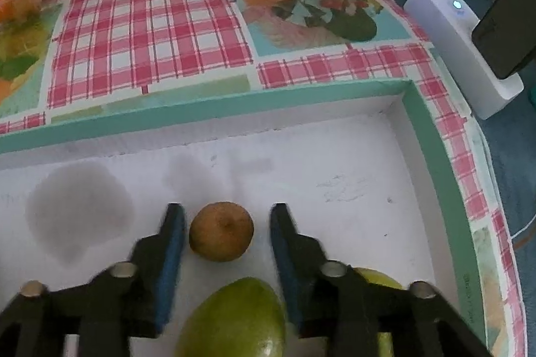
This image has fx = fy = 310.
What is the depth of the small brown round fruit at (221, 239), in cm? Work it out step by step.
Actual size ≈ 2.4 cm
Edges: (221, 201), (221, 262)
Apparent size = 262 - 201 = 61 px
Distance = focal length * actual size / apparent size = 310 * 2.4 / 61 = 12.2 cm
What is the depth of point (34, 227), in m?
0.131
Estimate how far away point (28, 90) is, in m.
0.166
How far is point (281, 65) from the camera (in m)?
0.168
